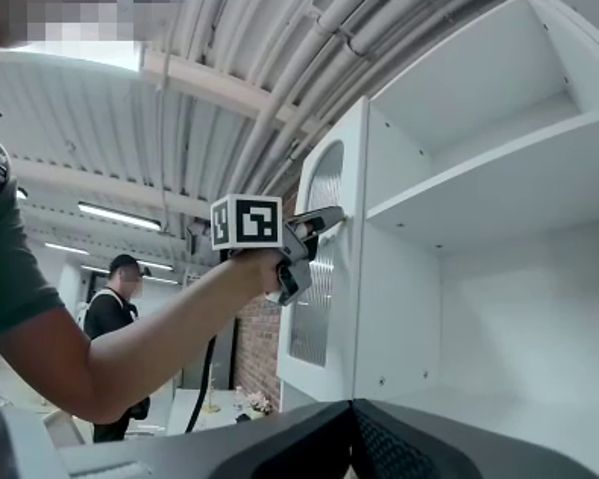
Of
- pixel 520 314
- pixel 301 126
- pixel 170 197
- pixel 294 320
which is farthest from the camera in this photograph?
pixel 170 197

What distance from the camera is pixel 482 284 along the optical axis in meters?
0.36

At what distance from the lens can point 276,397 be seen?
1.34m

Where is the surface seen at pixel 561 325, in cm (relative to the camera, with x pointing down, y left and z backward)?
(11.5, -41.5, -19.7)

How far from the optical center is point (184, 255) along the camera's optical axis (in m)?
4.71

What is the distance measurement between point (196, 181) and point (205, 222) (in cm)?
112.9

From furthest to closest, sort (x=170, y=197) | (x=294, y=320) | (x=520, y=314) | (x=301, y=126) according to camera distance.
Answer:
(x=170, y=197)
(x=301, y=126)
(x=294, y=320)
(x=520, y=314)

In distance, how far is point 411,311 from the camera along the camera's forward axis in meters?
0.40

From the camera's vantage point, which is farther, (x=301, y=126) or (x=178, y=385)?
(x=178, y=385)

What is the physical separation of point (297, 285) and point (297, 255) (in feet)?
0.16

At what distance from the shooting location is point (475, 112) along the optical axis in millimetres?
437

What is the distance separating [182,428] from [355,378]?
1.50 metres

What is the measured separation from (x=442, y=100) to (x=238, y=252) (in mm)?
548

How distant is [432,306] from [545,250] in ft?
0.85

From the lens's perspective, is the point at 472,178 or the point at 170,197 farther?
the point at 170,197

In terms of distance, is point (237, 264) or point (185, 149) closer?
point (237, 264)

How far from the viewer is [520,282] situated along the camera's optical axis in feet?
0.95

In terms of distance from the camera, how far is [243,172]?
1.93 metres

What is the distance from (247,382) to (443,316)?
7.005 feet

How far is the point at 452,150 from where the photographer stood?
0.53 m

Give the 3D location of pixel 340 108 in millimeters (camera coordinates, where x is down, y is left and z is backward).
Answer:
(-737, -195, -1234)

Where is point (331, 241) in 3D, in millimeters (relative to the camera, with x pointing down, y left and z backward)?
(4, -64, -466)

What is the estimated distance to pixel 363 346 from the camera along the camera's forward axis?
32.7cm
